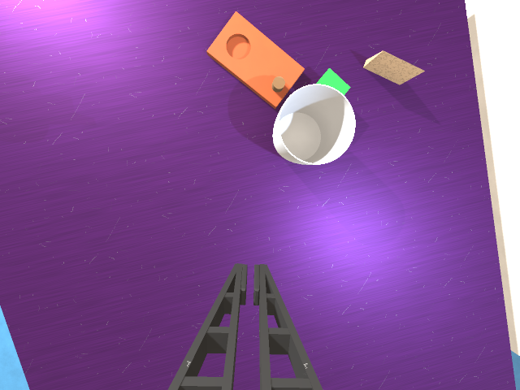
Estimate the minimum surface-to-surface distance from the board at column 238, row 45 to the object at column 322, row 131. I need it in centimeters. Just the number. 1.4
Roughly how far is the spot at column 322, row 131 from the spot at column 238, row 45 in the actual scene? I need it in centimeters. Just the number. 16.4
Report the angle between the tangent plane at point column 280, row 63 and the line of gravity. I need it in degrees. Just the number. 90
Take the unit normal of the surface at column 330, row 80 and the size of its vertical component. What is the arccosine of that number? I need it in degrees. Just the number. 0
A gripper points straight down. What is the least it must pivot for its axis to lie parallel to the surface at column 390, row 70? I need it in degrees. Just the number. 0
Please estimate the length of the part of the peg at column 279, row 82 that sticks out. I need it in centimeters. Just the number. 1.4
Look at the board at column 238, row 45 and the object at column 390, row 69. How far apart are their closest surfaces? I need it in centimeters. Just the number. 8.8
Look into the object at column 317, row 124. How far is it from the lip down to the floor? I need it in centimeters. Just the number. 9.4
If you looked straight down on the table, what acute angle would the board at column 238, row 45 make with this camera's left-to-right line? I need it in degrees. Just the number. 37
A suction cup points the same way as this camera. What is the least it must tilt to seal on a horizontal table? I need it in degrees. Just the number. 7
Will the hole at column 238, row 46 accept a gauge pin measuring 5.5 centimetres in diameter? No
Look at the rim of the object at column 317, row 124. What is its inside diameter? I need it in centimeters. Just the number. 8.2
